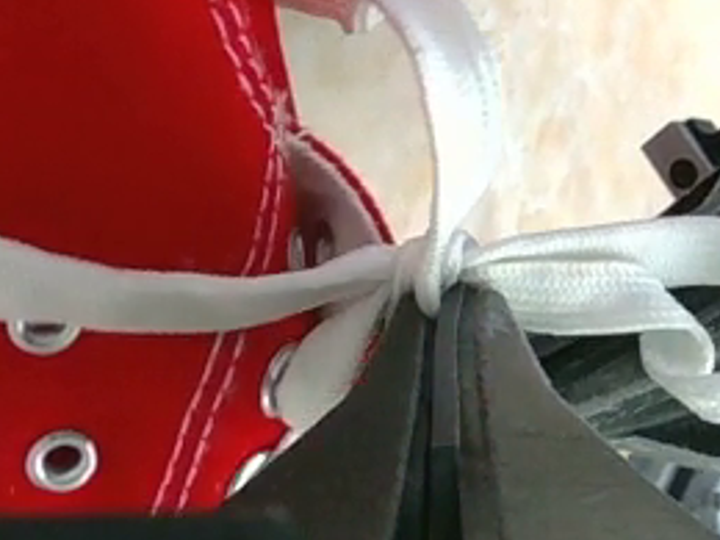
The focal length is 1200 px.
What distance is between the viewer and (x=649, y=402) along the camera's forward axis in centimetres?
16.1

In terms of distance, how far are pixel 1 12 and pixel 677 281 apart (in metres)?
0.087

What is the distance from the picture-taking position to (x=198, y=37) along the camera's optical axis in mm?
128

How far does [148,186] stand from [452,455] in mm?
57

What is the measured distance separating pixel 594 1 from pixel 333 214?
331 mm

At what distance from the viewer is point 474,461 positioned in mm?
93

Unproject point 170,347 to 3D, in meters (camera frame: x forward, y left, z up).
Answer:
(0.145, 0.022, -0.009)

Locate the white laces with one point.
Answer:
(588, 289)

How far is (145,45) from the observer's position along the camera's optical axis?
0.421 ft

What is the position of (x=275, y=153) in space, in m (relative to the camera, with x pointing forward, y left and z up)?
(0.137, 0.009, 0.013)

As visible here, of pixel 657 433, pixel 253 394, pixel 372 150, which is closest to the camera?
pixel 253 394

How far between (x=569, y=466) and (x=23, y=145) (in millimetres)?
75

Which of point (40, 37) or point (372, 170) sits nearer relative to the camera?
point (40, 37)

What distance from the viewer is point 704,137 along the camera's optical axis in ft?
0.750

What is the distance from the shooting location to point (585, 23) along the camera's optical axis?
442mm

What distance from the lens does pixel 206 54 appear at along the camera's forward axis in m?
0.129

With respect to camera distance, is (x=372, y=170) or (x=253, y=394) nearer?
(x=253, y=394)

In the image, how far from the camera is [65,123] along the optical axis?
0.134 metres
